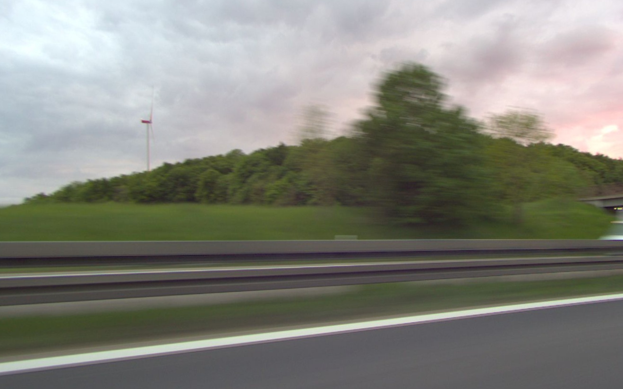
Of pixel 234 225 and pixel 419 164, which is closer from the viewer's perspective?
pixel 234 225

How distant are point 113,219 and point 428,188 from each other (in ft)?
74.5

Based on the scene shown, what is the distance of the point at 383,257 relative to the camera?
33.8 feet

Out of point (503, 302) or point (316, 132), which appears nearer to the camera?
point (503, 302)

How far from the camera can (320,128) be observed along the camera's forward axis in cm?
3099

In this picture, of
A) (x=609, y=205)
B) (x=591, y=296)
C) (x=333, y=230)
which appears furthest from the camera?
(x=609, y=205)

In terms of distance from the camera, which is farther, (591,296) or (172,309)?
(591,296)

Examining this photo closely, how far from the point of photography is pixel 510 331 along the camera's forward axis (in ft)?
20.7

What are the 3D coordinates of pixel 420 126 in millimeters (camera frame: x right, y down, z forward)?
(8279, -4896, 35062)

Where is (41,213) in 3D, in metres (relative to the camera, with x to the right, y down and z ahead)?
(-12.84, 0.91, 22.91)

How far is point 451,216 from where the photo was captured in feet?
101

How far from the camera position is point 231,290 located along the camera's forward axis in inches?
261

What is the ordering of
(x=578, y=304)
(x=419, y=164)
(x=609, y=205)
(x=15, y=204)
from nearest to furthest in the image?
(x=578, y=304), (x=15, y=204), (x=419, y=164), (x=609, y=205)

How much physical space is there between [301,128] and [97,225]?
44.7 feet

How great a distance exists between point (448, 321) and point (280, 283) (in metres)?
2.61

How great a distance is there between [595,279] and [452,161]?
1868 cm

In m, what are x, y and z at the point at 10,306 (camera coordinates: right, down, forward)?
(-3.46, 1.24, 5.49)

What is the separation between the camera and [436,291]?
30.0 ft

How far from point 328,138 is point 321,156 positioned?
6.05 feet

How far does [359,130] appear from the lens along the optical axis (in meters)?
32.2

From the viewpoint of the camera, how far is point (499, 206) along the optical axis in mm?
38023

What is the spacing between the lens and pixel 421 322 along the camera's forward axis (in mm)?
6775

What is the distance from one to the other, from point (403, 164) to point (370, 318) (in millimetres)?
26688
